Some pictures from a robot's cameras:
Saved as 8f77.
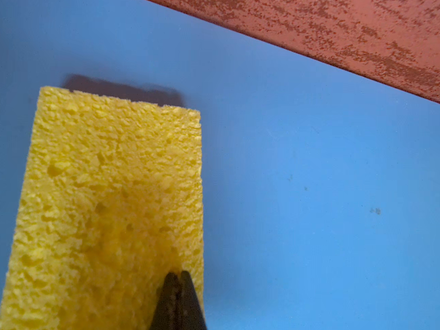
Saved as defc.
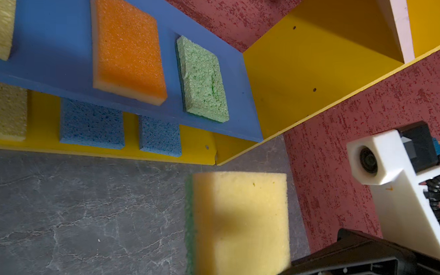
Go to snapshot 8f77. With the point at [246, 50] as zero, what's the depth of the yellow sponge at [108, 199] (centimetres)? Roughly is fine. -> -8
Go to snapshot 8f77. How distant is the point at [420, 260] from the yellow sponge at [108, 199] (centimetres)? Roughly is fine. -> 21
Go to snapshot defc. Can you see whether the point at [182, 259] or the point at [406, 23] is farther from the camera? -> point at [182, 259]
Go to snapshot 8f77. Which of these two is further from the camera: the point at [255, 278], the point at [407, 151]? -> point at [407, 151]
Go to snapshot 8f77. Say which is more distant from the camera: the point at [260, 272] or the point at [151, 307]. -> point at [260, 272]
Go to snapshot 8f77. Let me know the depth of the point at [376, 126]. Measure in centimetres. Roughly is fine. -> 20
